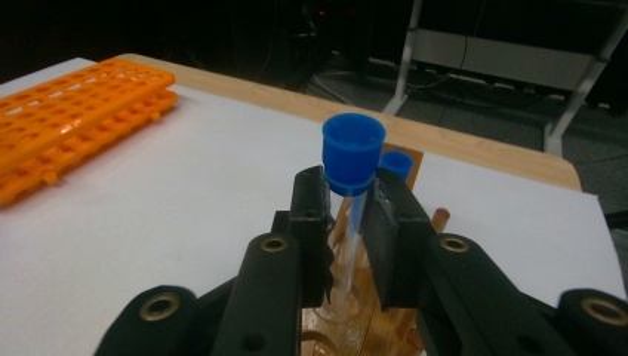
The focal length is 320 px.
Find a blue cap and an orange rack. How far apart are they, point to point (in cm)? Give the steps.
Blue cap: at (354, 132), depth ≈ 7.7 cm
Orange rack: at (65, 117), depth ≈ 33.7 cm
Gap in the image plane ≈ 27.6 cm
Depth gap = 33.7 - 7.7 = 26.0 cm
Distance = sqrt(gap in the image plane^2 + depth gap^2) = sqrt(27.6^2 + 26.0^2) = 37.9 cm
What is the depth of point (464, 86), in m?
1.91
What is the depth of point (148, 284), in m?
0.25
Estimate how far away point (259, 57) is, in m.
1.55
